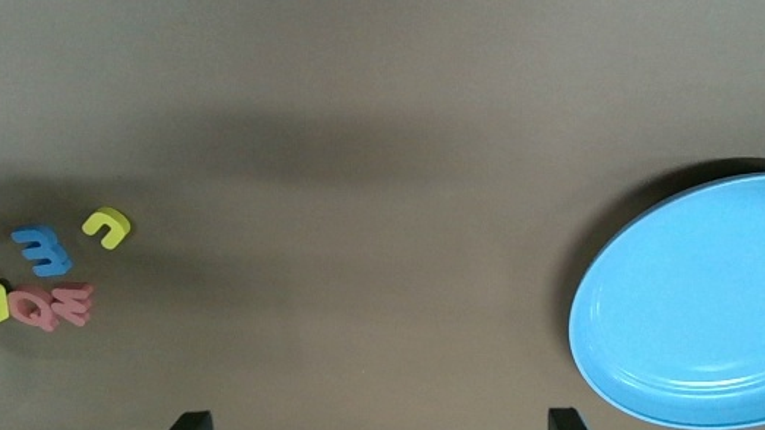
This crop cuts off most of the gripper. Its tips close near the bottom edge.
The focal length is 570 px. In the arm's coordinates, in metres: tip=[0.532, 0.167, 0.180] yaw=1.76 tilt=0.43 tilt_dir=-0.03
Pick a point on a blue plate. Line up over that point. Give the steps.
Blue plate: at (730, 310)
Spot straight below the gripper: (429, 153)
Error right in the picture: about 0.191 m
Error up in the picture: about -0.101 m
Picture right, in the arm's axes = (cos(yaw), sin(yaw)) = (cos(1.76), sin(1.76)) = (-0.188, 0.982)
Picture up, in the arm's axes = (-sin(yaw), cos(yaw)) = (-0.982, -0.188)
Move = error right * picture right + error up * picture up = 0.191 * (-0.188, 0.982) + (-0.101) * (-0.982, -0.188) = (0.063, 0.207) m
New position = tip + move = (0.532, 0.167) + (0.063, 0.207) = (0.595, 0.374) m
Length of the move = sqrt(0.063^2 + 0.207^2) = 0.216 m
Lined up before the move (within 0.02 m)? 0.216 >= 0.02, so no
